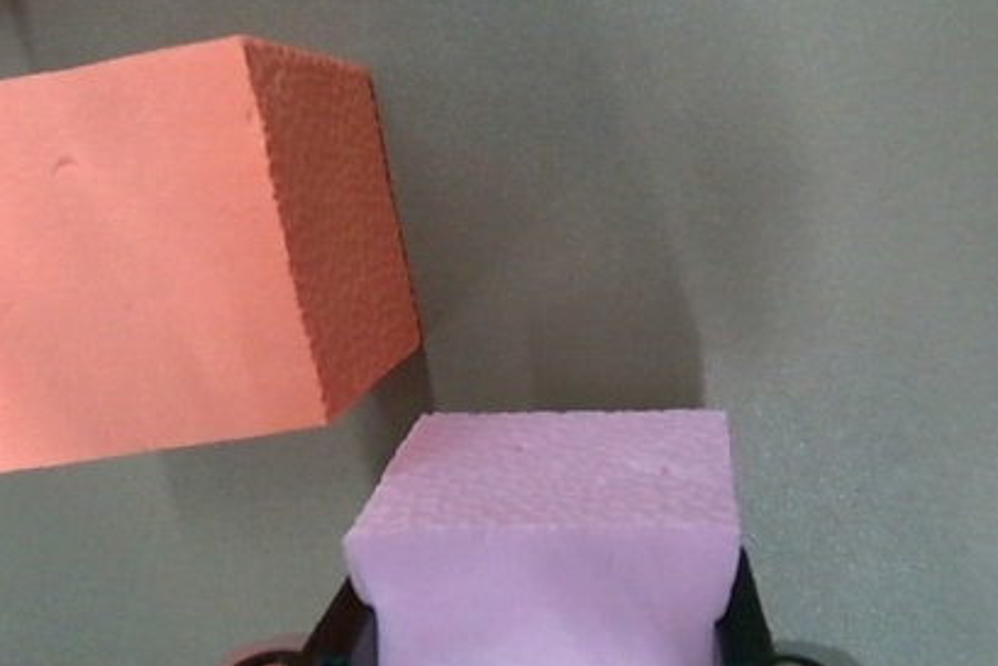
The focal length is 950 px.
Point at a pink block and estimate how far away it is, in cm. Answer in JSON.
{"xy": [542, 559], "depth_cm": 12.9}
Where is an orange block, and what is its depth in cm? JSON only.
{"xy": [152, 254], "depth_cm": 14.3}
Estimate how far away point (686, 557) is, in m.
0.128
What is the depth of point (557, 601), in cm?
13.0
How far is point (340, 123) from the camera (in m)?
0.173
